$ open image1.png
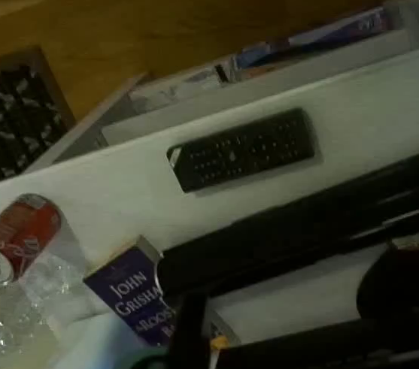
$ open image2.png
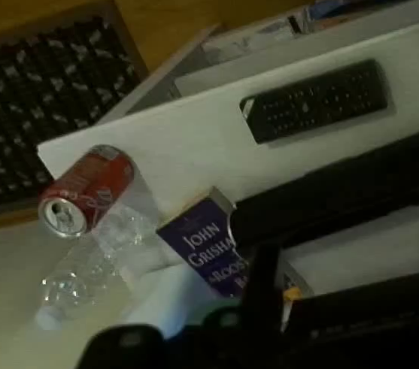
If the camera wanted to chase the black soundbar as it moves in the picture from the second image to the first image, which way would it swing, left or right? left
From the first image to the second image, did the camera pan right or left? left
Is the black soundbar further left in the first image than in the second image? yes
